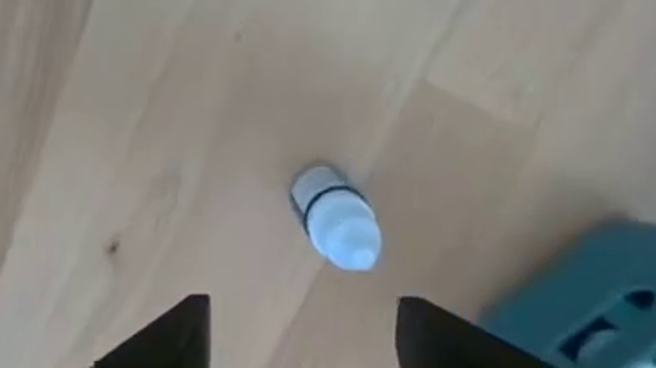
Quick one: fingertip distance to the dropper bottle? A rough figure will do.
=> 40 millimetres away.
